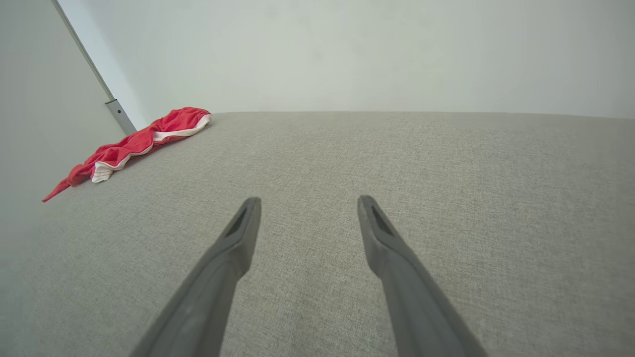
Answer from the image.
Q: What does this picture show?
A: A gripper points across a plain grey fabric-like surface toward a pale wall, with a crumpled red and white cloth lying off to the left.
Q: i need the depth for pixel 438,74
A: It's 470 mm away.
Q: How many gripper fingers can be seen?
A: Two gripper fingers can be seen.
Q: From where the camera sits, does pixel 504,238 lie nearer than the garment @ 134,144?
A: Yes
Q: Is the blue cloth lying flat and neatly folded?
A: No, the cloth is red and white, and it is crumpled rather than neatly folded.
